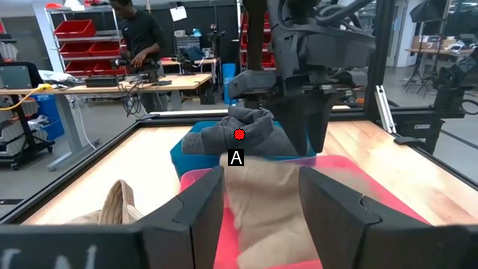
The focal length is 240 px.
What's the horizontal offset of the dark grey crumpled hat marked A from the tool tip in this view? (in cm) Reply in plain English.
About 1.4 cm left.
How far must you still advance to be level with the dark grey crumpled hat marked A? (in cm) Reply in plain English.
Still 29.7 cm.
